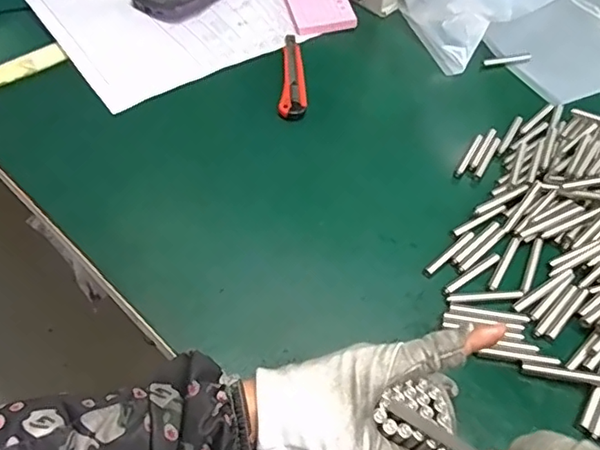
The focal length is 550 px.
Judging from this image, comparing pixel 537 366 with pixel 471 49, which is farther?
pixel 471 49

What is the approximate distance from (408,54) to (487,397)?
0.426 metres

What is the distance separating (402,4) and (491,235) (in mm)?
361

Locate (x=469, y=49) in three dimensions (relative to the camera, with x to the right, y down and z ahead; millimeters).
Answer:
(184, -188, 605)

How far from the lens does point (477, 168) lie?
0.505 m

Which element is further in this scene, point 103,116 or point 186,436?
point 103,116

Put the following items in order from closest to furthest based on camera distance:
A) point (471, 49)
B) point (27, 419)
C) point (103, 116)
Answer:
point (27, 419) → point (103, 116) → point (471, 49)

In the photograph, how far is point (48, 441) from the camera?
0.268 meters

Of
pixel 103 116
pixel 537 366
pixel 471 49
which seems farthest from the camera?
pixel 471 49

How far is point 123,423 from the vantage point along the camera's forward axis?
28.1cm

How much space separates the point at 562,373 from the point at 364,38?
440 mm

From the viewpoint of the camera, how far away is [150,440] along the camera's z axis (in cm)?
27.8

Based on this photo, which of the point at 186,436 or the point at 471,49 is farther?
the point at 471,49

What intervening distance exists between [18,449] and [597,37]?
2.347 feet

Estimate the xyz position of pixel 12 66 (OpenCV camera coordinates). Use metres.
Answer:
(-0.288, -0.157, 0.573)

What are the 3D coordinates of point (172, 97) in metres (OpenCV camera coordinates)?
(-0.125, -0.124, 0.557)

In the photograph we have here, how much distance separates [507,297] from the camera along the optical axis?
0.409 meters

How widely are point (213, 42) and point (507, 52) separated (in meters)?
0.330

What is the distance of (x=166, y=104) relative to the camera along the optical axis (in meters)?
0.553

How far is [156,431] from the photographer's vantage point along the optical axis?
0.917 feet

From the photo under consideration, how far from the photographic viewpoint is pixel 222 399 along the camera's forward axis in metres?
0.292

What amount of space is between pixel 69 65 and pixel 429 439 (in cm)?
50.6

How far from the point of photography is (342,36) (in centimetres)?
64.8
